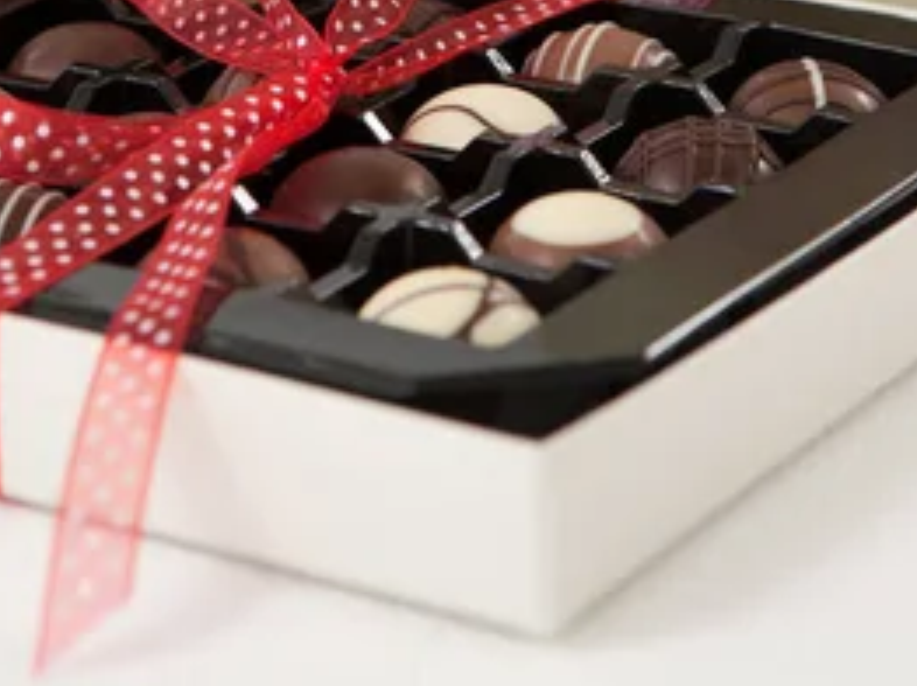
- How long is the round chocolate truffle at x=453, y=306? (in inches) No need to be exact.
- 1 inch
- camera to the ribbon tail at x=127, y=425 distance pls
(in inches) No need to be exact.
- 31 inches
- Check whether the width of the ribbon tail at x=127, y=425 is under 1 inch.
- yes
